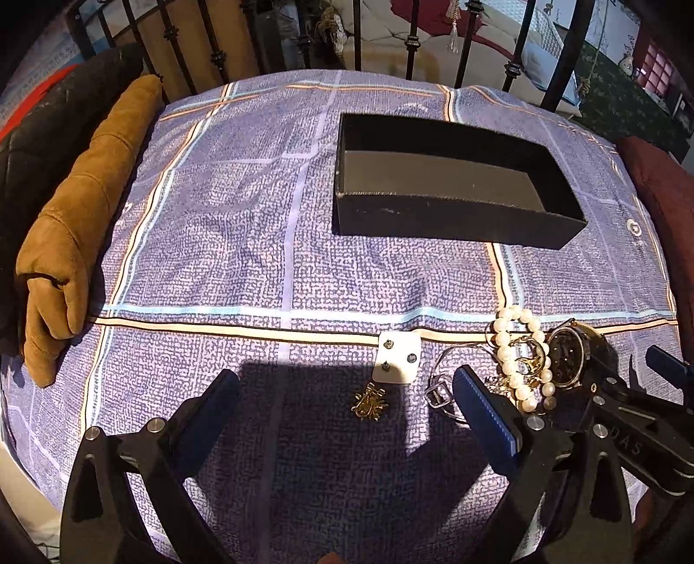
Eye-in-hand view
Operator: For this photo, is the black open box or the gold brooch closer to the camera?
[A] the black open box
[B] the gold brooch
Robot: B
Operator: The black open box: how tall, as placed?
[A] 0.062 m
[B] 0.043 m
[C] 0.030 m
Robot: B
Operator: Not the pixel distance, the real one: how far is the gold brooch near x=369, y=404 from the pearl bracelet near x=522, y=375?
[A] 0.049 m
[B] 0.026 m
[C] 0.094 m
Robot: C
